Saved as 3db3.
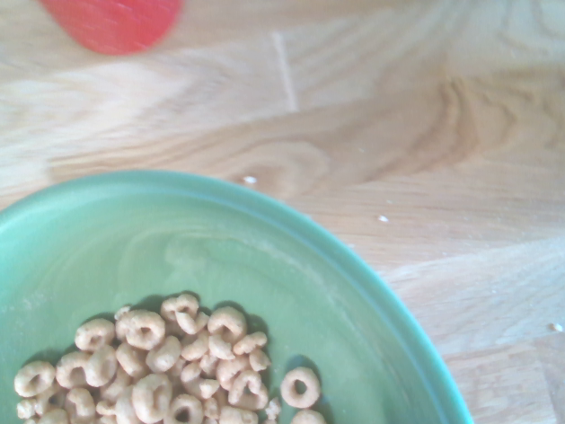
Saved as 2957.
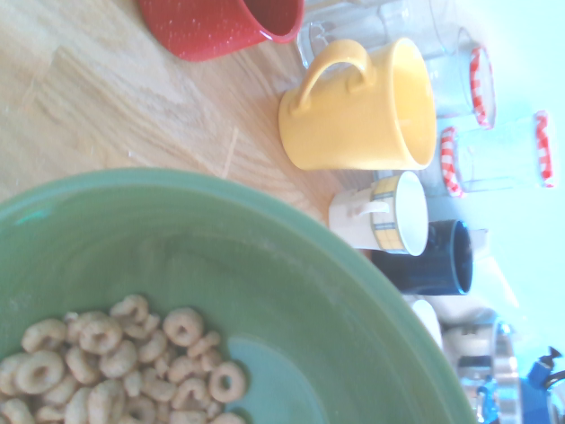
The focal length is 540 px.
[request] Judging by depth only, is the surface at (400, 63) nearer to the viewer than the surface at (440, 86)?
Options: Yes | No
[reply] Yes
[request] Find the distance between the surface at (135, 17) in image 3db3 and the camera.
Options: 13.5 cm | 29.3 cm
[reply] 29.3 cm
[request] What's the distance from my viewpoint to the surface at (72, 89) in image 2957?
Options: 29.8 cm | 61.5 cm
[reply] 29.8 cm
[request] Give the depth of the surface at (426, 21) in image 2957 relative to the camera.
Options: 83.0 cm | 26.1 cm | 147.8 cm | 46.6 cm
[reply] 46.6 cm
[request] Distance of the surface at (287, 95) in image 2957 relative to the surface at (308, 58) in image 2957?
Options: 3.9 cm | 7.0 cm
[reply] 7.0 cm
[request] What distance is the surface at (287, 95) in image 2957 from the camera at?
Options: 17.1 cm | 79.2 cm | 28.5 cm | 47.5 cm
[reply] 47.5 cm
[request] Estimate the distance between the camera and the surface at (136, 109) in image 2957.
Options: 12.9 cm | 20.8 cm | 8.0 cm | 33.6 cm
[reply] 33.6 cm
